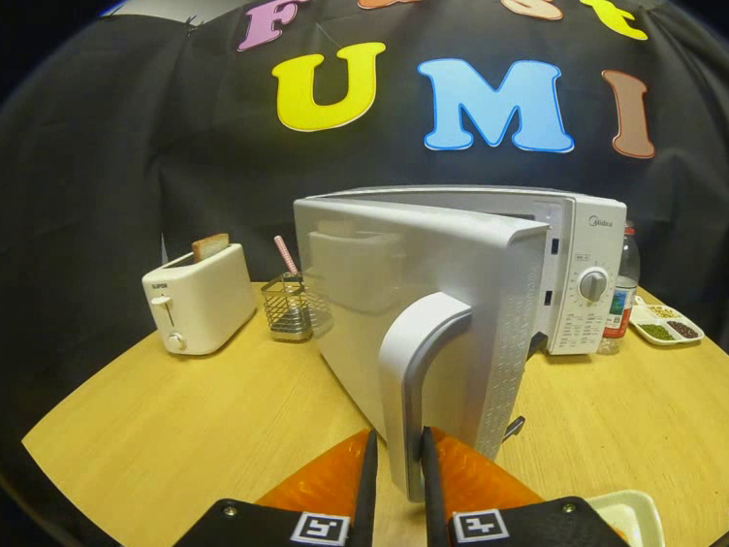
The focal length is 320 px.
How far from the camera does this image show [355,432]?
0.295 m

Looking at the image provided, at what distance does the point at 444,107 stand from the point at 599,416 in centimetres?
74.3

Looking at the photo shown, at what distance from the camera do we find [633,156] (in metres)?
0.503

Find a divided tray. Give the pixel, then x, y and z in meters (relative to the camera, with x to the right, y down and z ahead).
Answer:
[668,325], at (0.531, 0.085, 0.359)

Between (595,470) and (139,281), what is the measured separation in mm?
1114

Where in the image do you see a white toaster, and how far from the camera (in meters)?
(199, 298), 0.465 meters

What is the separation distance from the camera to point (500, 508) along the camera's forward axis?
0.206 ft

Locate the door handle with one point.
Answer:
[418, 373]

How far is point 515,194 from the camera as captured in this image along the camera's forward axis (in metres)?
0.314

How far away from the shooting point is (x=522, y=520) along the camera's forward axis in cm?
5.0

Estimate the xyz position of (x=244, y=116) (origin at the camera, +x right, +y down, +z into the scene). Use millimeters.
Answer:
(-347, -513, 751)

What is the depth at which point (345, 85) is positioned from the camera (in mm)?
674

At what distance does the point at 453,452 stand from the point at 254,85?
1.008 metres

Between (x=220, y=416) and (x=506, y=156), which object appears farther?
(x=506, y=156)

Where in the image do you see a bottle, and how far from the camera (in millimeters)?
(623,285), 315 millimeters

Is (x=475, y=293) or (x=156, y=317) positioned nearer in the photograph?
(x=475, y=293)

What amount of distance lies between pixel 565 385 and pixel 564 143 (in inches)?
23.82

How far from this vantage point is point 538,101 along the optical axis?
0.549 meters

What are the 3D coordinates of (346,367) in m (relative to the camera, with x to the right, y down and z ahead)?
(-0.019, 0.106, 0.303)

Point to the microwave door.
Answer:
(391, 304)

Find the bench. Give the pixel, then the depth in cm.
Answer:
(177, 430), 30.4 cm

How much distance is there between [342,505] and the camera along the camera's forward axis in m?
0.073

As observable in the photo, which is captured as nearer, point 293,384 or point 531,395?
point 531,395
